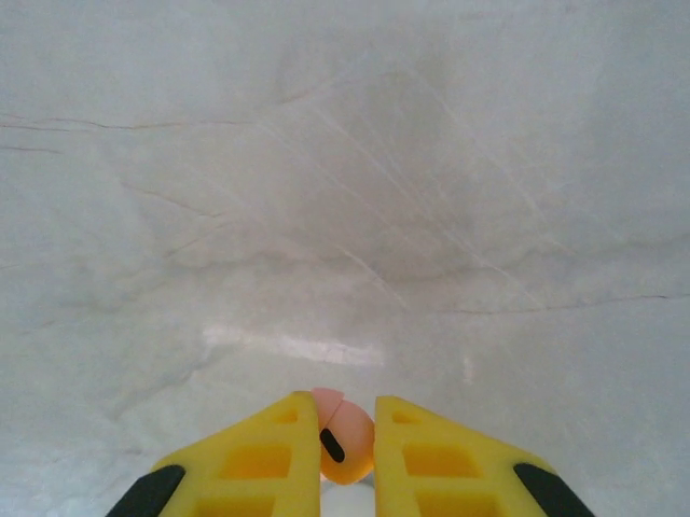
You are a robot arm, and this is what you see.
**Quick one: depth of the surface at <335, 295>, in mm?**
124 millimetres or so.

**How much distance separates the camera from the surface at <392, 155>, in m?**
Around 0.108 metres.

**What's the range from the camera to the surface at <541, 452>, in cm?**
13.9 centimetres.

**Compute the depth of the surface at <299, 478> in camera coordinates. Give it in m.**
Close to 0.060 metres.

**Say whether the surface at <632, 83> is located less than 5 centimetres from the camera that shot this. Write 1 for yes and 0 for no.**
0

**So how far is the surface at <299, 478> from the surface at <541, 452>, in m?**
Looks like 0.112 metres.

